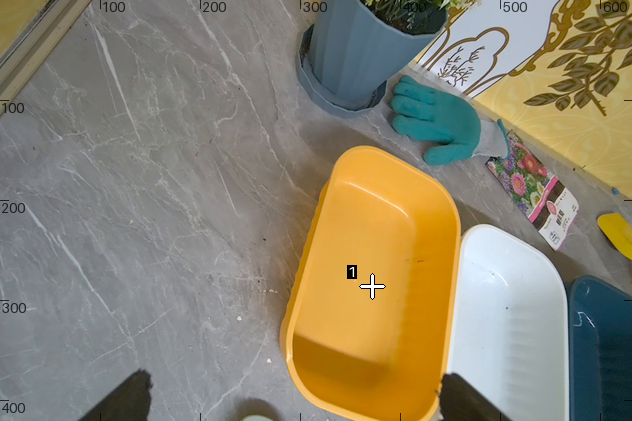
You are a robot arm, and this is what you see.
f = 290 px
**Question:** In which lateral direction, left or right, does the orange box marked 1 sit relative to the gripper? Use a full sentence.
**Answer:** To bring the tool in line with the orange box marked 1, nudge it right.

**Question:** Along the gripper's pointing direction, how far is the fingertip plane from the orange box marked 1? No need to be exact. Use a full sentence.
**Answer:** For the fingertips to be even with the orange box marked 1, the arm must advance 0.22 meters.

